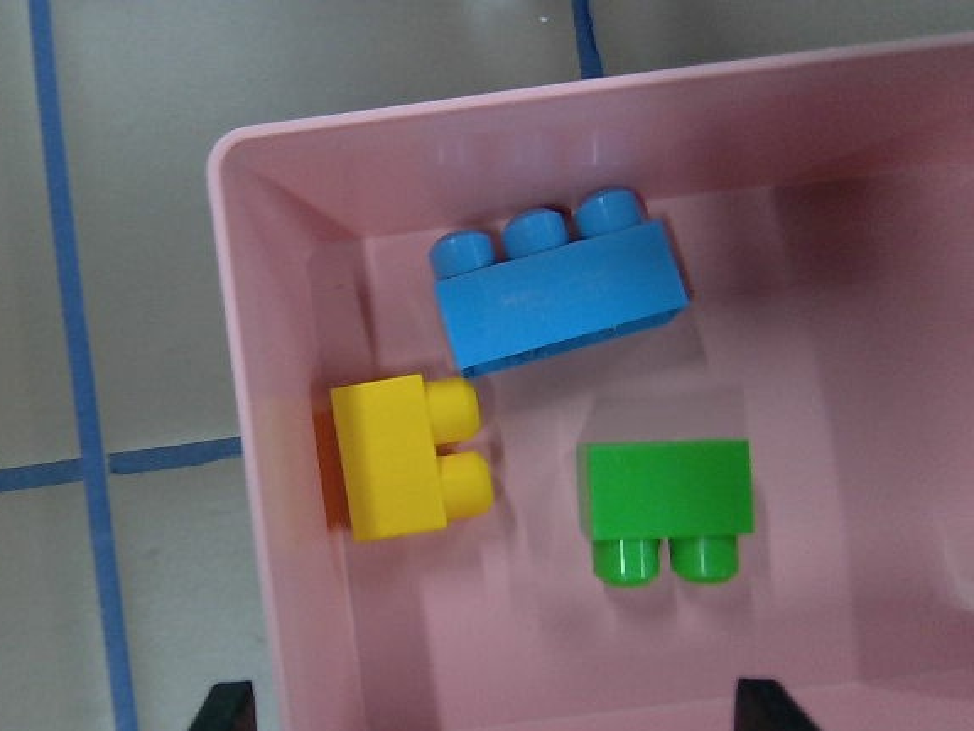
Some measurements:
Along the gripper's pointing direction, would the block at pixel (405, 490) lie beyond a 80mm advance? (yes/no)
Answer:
yes
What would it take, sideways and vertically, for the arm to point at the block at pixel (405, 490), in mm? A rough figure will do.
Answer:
26mm to the left; 8mm up
